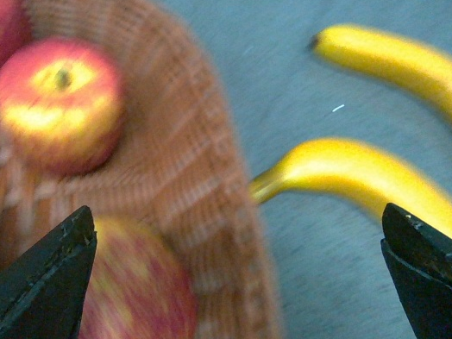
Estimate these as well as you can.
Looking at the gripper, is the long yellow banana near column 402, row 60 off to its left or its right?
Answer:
right
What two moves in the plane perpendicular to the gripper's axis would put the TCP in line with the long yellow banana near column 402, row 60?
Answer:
right by 7.4 in, down by 1.3 in
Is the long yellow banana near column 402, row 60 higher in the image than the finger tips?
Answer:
yes
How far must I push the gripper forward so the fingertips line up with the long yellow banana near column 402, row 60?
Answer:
9.7 in
